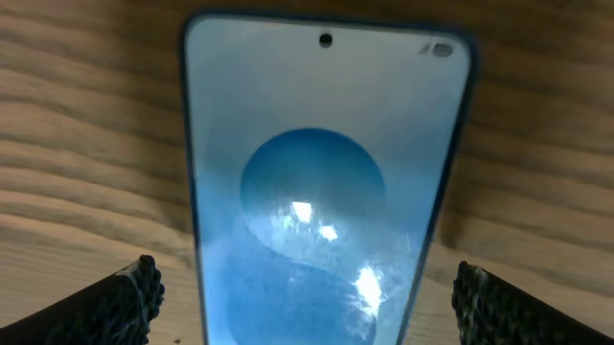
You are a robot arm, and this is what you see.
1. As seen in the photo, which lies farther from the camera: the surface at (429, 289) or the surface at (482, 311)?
The surface at (429, 289).
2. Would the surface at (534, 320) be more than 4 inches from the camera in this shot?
Nope.
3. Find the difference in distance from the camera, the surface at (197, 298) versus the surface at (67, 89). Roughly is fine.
1 inch.
